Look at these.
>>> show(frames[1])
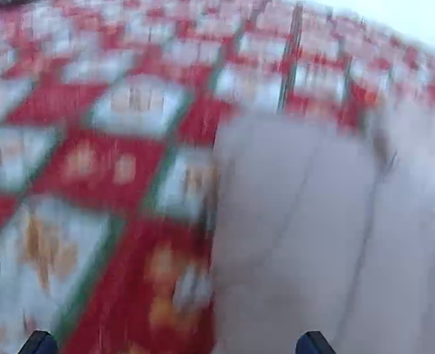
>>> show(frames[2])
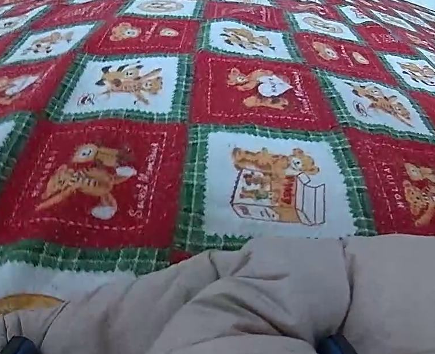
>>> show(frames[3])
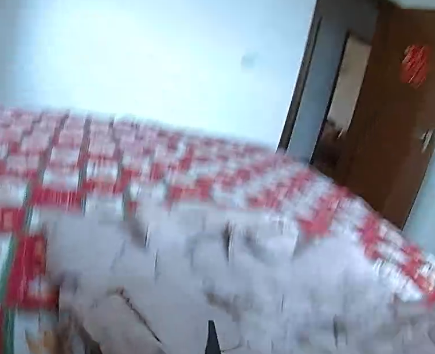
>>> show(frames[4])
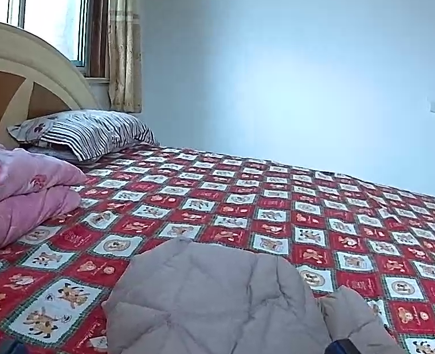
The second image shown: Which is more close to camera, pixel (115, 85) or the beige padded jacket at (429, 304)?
The beige padded jacket at (429, 304)

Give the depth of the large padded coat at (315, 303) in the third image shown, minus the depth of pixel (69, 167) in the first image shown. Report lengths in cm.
7.5 cm

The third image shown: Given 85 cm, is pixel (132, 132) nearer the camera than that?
Nope

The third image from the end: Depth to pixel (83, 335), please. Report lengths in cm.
Approx. 9.5 cm

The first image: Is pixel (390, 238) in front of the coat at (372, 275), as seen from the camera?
Nope

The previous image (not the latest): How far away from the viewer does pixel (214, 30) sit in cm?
Approx. 230.5 cm

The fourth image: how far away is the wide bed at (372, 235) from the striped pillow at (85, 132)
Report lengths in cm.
Approx. 97.0 cm

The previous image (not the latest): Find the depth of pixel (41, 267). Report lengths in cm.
Approx. 38.9 cm

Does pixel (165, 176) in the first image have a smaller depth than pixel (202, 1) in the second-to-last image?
Yep

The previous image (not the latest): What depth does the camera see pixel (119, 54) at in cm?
Approx. 214.4 cm

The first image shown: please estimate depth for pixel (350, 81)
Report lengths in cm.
Approx. 52.2 cm

